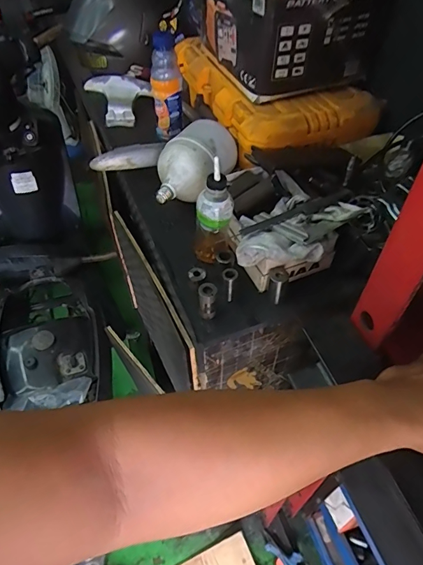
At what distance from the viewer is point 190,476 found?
10.52 inches

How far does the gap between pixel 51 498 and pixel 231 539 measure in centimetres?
118.6

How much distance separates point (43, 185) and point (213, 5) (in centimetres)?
98.4

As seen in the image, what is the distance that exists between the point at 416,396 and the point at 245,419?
0.15 meters

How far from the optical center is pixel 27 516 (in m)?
0.21

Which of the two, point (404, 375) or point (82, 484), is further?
point (404, 375)

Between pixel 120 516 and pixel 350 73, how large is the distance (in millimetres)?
860

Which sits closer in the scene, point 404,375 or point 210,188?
point 404,375

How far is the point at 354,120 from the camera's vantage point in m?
0.78

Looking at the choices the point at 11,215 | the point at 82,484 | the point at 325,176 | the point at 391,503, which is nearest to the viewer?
the point at 82,484

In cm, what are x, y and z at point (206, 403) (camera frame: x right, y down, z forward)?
(-0.4, 9.0, 29.6)

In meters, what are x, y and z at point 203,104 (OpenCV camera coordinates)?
(-0.019, -0.429, 0.961)

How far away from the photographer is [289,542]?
1.18 m

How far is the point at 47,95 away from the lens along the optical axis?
2418 mm

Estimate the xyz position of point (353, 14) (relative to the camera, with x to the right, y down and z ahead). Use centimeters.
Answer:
(25.3, -47.7, 71.2)

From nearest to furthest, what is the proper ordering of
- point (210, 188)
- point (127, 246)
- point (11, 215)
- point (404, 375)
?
point (404, 375) < point (210, 188) < point (127, 246) < point (11, 215)

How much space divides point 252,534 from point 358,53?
130.0cm

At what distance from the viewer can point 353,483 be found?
44.5 centimetres

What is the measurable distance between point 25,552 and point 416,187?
0.35 metres

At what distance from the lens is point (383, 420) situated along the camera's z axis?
306mm

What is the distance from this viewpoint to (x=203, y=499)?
271 mm

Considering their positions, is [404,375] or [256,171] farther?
[256,171]

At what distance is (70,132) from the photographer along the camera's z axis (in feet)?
8.17
